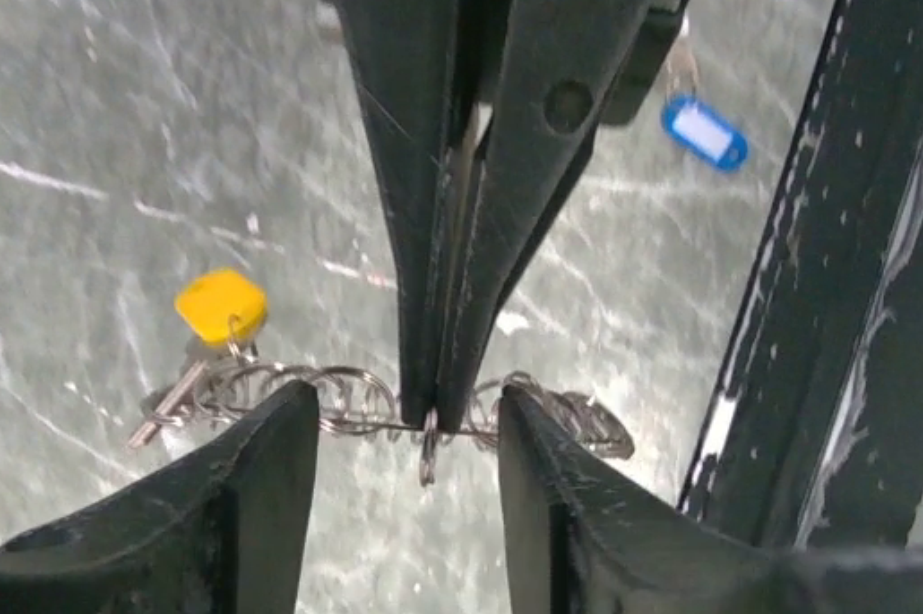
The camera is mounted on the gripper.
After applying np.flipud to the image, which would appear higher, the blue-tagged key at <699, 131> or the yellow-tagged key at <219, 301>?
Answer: The yellow-tagged key.
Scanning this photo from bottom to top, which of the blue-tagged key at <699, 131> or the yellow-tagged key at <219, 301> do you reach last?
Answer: The blue-tagged key.
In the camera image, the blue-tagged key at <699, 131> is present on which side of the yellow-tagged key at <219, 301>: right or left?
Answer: Right.
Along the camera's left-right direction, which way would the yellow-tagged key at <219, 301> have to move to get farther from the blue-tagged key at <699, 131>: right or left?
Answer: Left.
